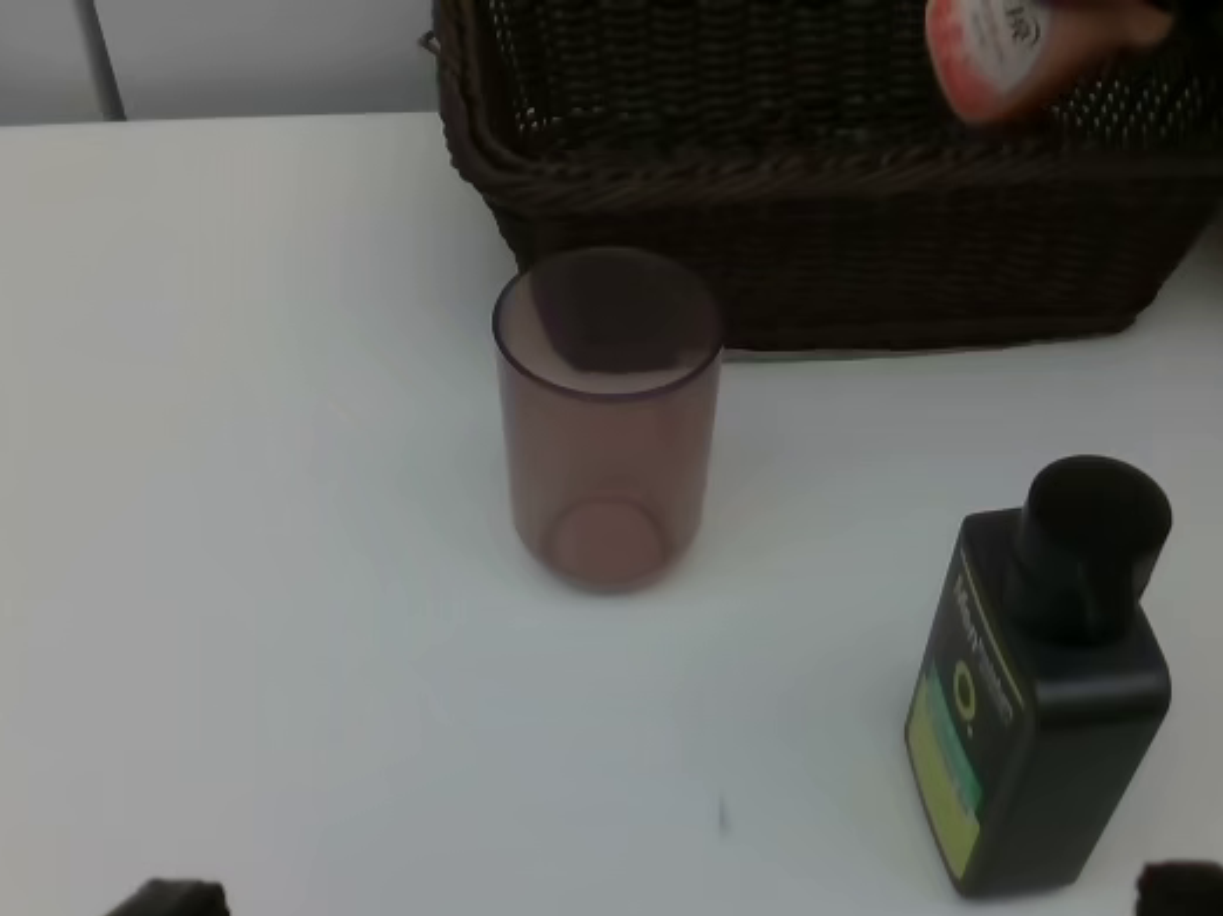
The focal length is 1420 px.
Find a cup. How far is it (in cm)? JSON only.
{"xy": [607, 415], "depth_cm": 40.2}
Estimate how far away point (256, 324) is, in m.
0.55
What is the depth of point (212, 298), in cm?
55.8
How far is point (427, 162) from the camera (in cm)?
62.0
